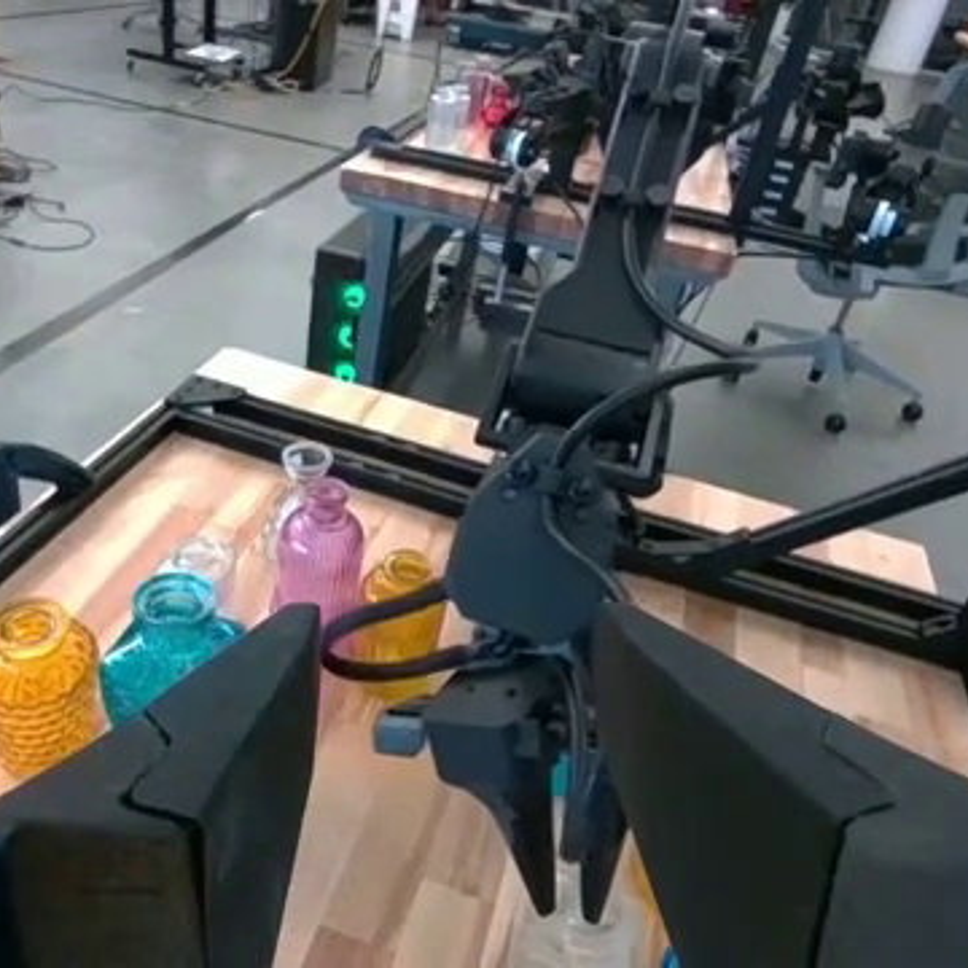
(1) So in this frame, is the gripper off to the right or the left of the teal vase at (178, 633)?
Solution: right
(2) From the amber-yellow vase at (36, 654), is the gripper toward the right or left edge of the image?
Solution: right
(3) Looking at this image, if the gripper moves 200 mm forward, will the fingertips stop short of the amber-yellow vase at (36, 654)? (Y/N)
Solution: Y
